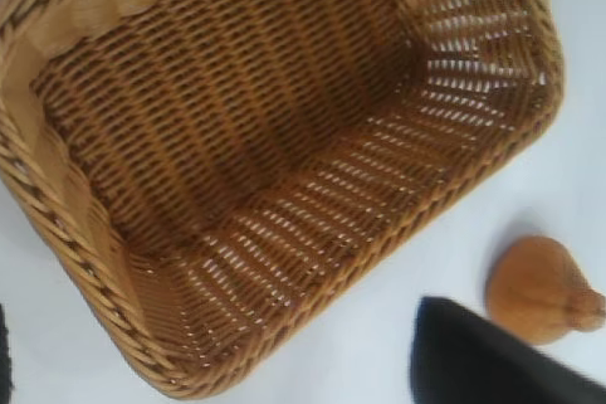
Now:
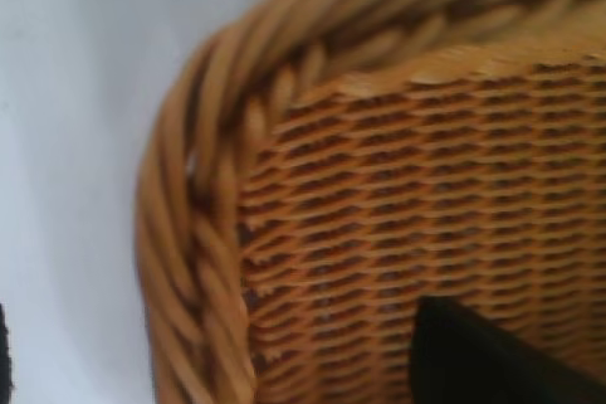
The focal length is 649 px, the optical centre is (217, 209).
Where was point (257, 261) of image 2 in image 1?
[78, 144]
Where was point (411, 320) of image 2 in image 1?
[189, 151]
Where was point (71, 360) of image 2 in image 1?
out of view
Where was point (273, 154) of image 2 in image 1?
[61, 82]
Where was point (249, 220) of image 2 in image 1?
[64, 123]
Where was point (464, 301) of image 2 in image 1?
[217, 130]
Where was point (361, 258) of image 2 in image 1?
[140, 125]
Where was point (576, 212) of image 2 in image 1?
[266, 56]
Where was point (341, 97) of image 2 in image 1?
[90, 37]
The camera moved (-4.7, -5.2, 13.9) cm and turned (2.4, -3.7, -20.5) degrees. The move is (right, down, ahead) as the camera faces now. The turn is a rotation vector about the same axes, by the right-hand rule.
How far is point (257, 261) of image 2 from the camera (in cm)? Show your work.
In image 1: (78, 144)
Lens distortion: small
Corrected for the turn = (78, 144) rotated by (-2.4, 3.7, 20.5) degrees = (147, 135)
Disparity in y = 135 - 261 = -126 px
Pixels from centre = 135 - 209 = -74 px
Depth = (focal length × move down - pixels from centre × move ahead) / disparity = (649 × (-5.2) - (-74) × 13.9) / (-126) = (-3374.8 - (-1028.6)) / (-126) = -2346.2 / (-126) = 18.6 cm
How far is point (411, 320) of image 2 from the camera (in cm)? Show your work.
In image 1: (189, 151)
Lens distortion: small
Corrected for the turn = (189, 151) rotated by (-2.4, 3.7, 20.5) degrees = (247, 179)
Disparity in x = 247 - 411 = -164 px
Pixels from centre = 247 - 217 = 30 px
Depth = (focal length × move right - pixels from centre × move ahead) / disparity = (649 × (-4.7) - 30 × 13.9) / (-164) = (-3050.3 - 417) / (-164) = -3467.3 / (-164) = 21.1 cm
